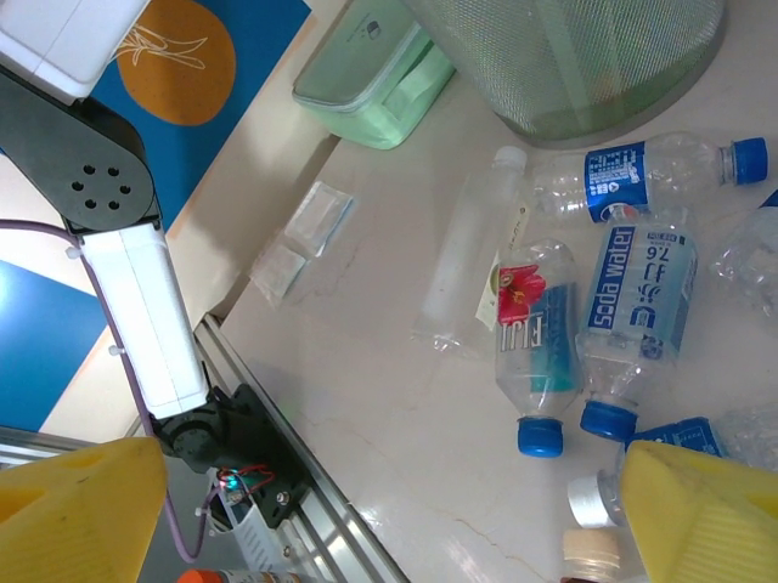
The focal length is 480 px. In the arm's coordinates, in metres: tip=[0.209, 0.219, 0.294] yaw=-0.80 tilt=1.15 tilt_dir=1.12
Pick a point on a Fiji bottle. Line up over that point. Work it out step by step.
Fiji bottle: at (535, 346)
Where the gripper would land: (680, 550)
Offset right in the picture ~ -0.047 m
Offset up in the picture ~ 0.128 m
Picture right, in the arm's axes = (cos(yaw), sin(yaw)) = (cos(-0.80), sin(-0.80)) = (0.697, -0.717)
Picture up, in the arm's axes = (-sin(yaw), cos(yaw)) = (0.717, 0.697)
Move = offset right * picture right + offset up * picture up = -0.047 * (0.697, -0.717) + 0.128 * (0.717, 0.697) = (0.059, 0.123) m
Target = tip + move = (0.209, 0.219) + (0.059, 0.123) = (0.268, 0.342) m
Distance to move = sqrt(0.059**2 + 0.123**2) = 0.136 m
Lined up before moving (within 0.02 m)? 0.136 >= 0.02, so no
